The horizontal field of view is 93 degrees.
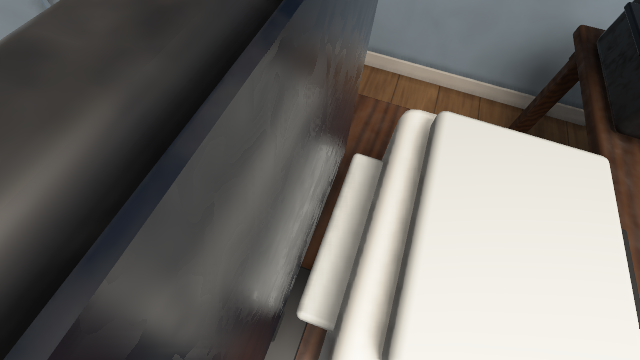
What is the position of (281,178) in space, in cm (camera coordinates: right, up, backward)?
(-2.2, 0.1, -17.4)

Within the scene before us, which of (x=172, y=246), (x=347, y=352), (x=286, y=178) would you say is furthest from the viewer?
(x=347, y=352)

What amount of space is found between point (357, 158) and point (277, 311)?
1.075 ft

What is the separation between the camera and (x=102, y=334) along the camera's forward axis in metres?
0.067

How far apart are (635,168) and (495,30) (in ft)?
3.869

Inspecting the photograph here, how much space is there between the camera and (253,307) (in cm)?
21.6

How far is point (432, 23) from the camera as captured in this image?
1.796m

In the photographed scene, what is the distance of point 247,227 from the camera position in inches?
5.59

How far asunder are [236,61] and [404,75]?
2210 mm

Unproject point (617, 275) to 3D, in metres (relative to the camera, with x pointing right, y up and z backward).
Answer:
(0.348, -0.112, -0.354)

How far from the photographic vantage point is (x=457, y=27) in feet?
5.797

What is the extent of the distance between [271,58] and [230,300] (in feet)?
0.386

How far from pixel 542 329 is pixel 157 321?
38.3 centimetres

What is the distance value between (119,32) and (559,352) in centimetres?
43.2

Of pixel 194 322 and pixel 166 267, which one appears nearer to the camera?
pixel 166 267

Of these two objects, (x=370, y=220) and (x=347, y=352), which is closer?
(x=347, y=352)

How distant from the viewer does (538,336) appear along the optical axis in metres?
0.316

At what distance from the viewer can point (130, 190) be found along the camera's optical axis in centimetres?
7.5

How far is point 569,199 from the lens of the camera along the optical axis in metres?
0.404

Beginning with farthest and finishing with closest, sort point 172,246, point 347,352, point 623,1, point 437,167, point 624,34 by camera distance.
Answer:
point 623,1, point 624,34, point 437,167, point 347,352, point 172,246

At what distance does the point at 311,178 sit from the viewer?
28.1cm

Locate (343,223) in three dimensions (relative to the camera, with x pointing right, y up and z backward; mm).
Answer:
(40, -74, -518)

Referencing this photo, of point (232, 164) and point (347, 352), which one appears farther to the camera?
point (347, 352)
